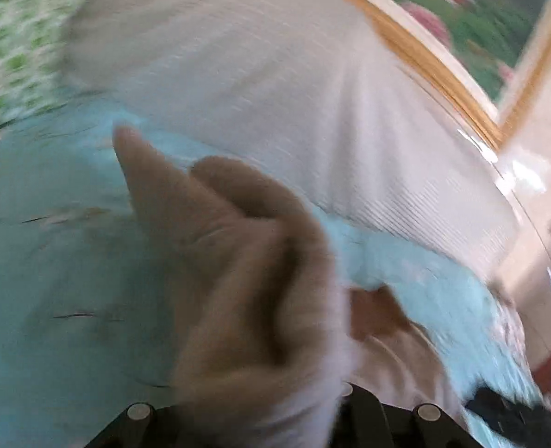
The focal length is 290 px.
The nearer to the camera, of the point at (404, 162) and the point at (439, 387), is the point at (439, 387).
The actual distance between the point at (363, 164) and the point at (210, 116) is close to 30.1 centimeters.
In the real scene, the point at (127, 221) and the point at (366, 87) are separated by 44.6 centimeters, point to point.
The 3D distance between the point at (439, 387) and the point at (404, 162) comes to 45.3 centimeters.
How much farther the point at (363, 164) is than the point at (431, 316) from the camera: 8.8 centimeters.
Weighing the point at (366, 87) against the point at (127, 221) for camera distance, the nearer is the point at (127, 221).
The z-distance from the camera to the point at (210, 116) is 45.8 centimeters.
